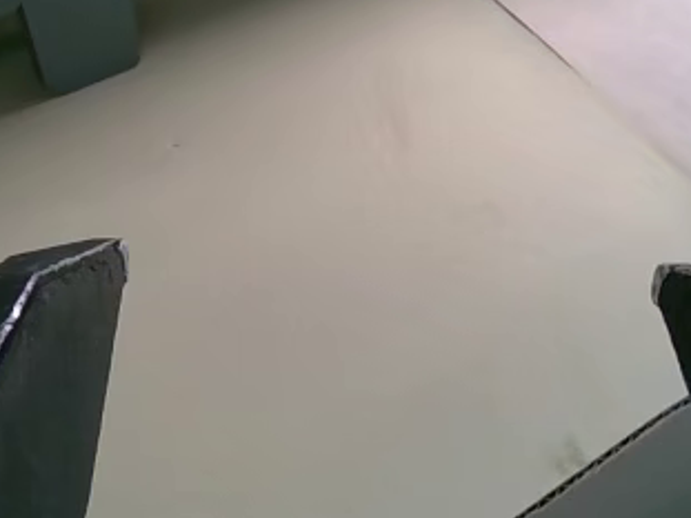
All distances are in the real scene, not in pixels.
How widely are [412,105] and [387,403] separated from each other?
138 millimetres

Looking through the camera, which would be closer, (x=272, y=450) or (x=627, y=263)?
(x=272, y=450)

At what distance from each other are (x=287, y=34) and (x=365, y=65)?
3.9cm

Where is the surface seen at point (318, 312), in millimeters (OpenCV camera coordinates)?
(-8, 17, 280)

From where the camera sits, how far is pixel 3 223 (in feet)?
0.986

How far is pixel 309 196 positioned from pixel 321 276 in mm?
37

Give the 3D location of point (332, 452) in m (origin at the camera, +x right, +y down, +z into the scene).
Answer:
(-0.004, 0.054, 0.248)

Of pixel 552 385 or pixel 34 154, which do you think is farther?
pixel 34 154

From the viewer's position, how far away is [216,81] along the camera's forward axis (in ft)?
1.159

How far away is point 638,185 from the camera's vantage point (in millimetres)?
322

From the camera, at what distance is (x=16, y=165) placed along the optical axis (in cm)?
31.8

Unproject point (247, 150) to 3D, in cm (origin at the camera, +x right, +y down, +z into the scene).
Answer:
(-3.6, -4.1, 32.9)

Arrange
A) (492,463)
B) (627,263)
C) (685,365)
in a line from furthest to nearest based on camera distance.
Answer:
1. (627,263)
2. (492,463)
3. (685,365)

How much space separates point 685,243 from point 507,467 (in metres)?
0.111

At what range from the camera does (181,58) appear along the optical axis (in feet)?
1.186

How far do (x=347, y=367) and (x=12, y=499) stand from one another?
202 millimetres

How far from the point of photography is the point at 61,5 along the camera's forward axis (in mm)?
312

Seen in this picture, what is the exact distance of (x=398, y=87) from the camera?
35.7cm

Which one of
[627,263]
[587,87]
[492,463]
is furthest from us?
[587,87]

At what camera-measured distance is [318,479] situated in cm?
24.2

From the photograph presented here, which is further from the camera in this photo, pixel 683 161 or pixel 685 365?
pixel 683 161

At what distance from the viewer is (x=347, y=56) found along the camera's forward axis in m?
0.369
